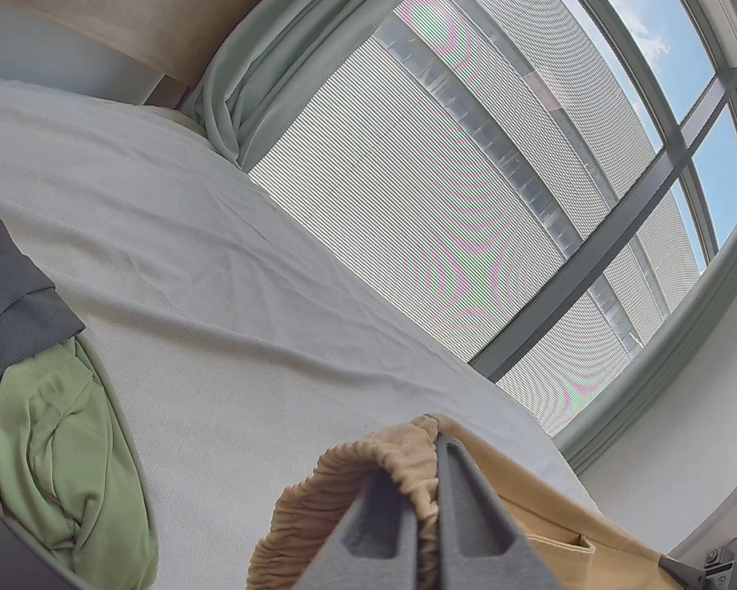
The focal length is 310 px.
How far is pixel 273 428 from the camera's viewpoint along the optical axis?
29.3 cm

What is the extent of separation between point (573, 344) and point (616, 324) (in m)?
0.304

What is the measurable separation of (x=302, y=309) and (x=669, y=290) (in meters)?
2.017

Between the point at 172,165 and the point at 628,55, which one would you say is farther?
the point at 628,55

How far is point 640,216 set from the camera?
1074 millimetres

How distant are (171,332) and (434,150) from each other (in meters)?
1.055

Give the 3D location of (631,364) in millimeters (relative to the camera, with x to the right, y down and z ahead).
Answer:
(1472, 422, 1334)

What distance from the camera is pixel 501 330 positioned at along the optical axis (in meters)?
1.392

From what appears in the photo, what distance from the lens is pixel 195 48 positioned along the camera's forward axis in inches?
25.89

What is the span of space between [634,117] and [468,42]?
3.181 feet

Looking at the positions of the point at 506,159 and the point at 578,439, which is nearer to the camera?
the point at 506,159

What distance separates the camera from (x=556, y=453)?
3.402 feet

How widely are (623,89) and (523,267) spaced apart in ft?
3.463

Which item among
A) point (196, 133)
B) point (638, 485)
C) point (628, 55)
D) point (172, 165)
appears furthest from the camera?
point (638, 485)

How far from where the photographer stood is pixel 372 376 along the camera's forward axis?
1.761ft

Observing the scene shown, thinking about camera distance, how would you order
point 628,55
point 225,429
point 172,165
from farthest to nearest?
point 628,55
point 172,165
point 225,429

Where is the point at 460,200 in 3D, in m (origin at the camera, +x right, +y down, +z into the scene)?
(0.358, -0.375, 1.135)

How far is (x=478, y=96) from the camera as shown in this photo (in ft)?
3.201

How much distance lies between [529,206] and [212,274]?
1.231 metres

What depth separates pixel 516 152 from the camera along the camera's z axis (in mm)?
1072

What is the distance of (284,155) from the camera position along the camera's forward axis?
1013mm

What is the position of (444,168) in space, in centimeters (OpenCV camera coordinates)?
(27.8, -48.2, 108.0)

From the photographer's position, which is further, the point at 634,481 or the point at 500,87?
the point at 634,481
